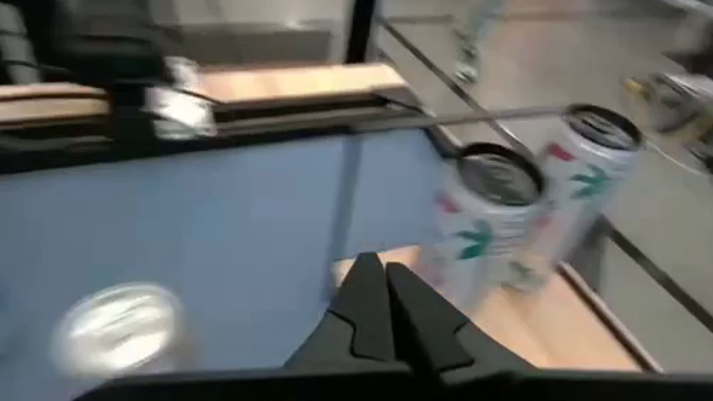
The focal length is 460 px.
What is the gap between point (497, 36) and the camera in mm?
3236

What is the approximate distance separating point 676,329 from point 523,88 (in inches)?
60.83

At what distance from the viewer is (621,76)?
9.937ft

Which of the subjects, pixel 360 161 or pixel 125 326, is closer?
pixel 125 326

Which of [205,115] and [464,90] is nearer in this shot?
[205,115]

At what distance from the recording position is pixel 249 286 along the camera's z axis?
16.39 inches

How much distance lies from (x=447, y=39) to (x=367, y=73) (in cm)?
255.2

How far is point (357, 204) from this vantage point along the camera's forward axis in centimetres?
52.5

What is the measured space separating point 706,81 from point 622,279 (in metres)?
1.85

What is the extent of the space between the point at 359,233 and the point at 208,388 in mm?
454

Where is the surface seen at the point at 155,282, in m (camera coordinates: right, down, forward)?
(-0.179, 0.073, 0.405)

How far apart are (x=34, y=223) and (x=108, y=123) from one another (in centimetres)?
13.2

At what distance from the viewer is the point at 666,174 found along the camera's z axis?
7.437 ft

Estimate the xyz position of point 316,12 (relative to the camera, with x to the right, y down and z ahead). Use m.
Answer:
(-0.254, -1.200, 2.925)

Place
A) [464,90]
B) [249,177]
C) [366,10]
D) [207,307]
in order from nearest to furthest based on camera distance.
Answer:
1. [207,307]
2. [249,177]
3. [366,10]
4. [464,90]

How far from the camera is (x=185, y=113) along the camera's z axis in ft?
1.78

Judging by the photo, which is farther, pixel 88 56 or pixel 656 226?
pixel 656 226

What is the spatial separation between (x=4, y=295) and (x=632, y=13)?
16.110ft

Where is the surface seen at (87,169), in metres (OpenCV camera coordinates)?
(-0.298, -0.034, 0.500)

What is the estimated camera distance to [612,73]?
3.03m

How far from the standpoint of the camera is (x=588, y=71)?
298.7 cm

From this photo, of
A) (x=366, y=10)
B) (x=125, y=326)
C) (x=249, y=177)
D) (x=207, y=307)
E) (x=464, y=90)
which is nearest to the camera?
(x=125, y=326)

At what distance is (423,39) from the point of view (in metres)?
2.99
